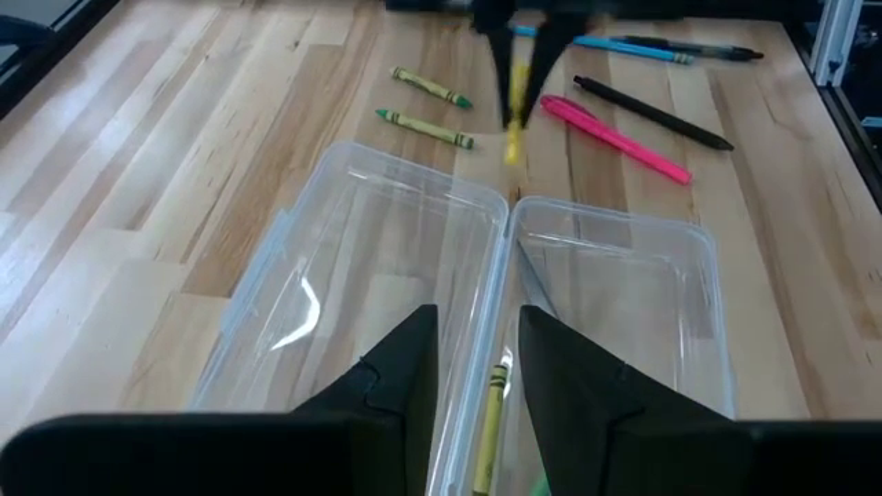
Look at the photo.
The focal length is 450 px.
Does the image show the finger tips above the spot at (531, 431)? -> Yes.
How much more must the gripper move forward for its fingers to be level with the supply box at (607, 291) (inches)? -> 7.4 inches in the pointing direction.
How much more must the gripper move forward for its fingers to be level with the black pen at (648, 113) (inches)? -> 13.0 inches in the pointing direction.
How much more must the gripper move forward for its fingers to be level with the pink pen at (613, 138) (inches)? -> 11.8 inches in the pointing direction.
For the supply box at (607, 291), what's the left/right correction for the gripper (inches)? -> Maybe 4.1 inches right.
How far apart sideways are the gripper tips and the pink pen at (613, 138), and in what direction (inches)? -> That's 5.3 inches right.
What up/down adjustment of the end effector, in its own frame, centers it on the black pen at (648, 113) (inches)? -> Go 1.4 inches up.
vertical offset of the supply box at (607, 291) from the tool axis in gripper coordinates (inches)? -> It's 3.0 inches down in the gripper's frame.
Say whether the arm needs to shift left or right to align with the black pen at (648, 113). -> Right!
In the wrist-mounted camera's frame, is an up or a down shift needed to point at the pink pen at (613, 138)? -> Up from the camera's view.
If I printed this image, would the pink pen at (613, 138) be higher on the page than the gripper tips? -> Yes.
